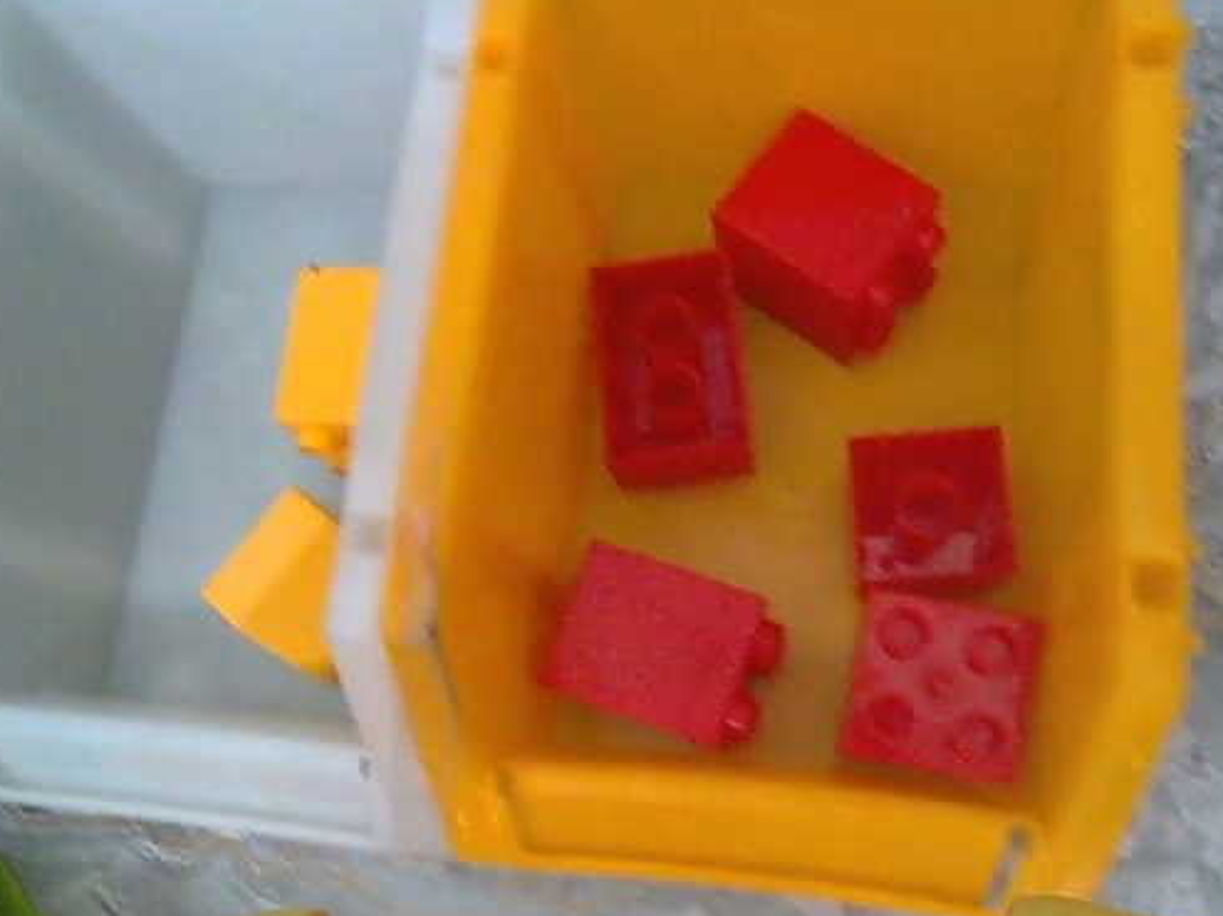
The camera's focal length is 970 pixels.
[request] What's the camera depth reading for the red brick at (672, 362)?
[reply] 214 mm
[request] For this photo, is the white bin at (139, 288) or the orange bin at (1137, 486) closer to the camera?
[reply] the orange bin
[request] Looking at the picture, what's the actual width of the red brick at (672, 362)?
[reply] 32 mm
[request] Looking at this picture, how long is the red brick at (672, 362)?
[reply] 50 mm
